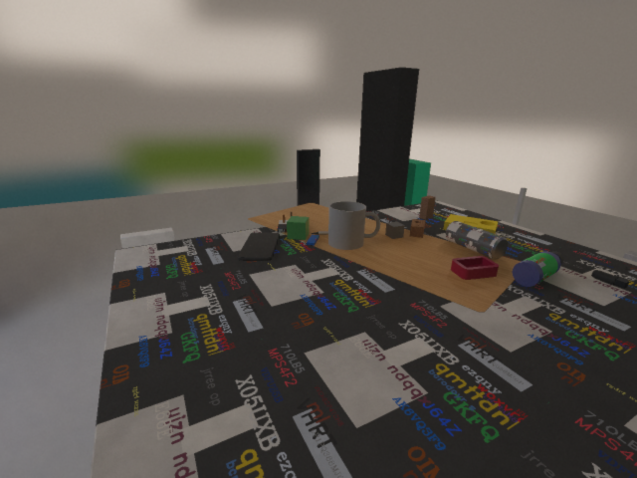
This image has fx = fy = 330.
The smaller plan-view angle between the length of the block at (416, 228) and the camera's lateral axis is 71 degrees.
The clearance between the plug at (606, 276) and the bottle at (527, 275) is 52 millimeters.
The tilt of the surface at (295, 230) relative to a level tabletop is 90 degrees.
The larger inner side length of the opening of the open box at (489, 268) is 64 millimeters.
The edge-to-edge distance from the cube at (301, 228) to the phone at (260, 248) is 21 millimeters.
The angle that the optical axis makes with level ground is 21 degrees.
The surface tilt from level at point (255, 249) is 0 degrees.
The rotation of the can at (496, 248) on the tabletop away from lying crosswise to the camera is 62 degrees.
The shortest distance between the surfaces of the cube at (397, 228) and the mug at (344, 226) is 60 millimeters.
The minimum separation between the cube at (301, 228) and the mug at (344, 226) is 58 millimeters.
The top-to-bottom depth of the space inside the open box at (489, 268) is 15 millimeters.
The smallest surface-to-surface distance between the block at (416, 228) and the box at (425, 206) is 101 millimeters.
